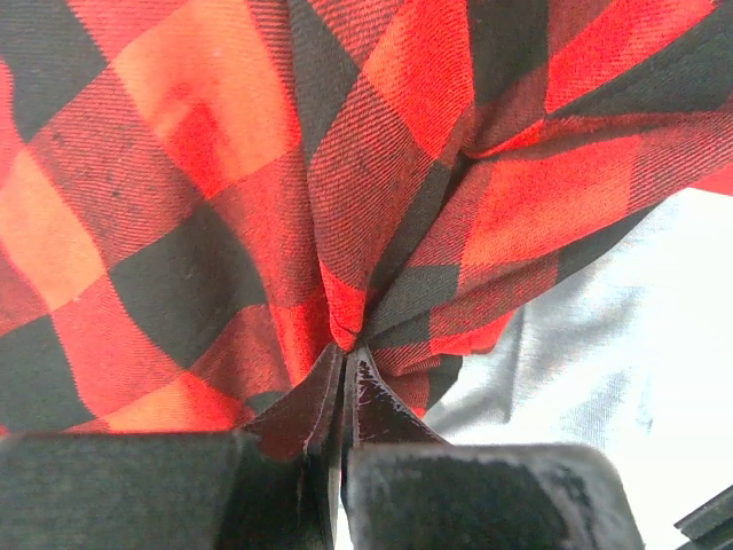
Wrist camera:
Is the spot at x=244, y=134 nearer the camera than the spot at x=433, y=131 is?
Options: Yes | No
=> No
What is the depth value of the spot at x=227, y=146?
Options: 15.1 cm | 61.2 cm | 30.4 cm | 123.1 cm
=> 15.1 cm
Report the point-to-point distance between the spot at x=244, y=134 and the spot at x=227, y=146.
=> 1.0 cm
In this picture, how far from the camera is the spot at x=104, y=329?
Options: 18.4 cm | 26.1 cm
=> 18.4 cm
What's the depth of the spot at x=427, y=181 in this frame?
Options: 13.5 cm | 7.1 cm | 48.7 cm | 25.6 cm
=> 13.5 cm
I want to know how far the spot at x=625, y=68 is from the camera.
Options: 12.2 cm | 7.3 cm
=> 12.2 cm
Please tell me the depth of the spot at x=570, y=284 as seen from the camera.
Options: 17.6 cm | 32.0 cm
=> 17.6 cm
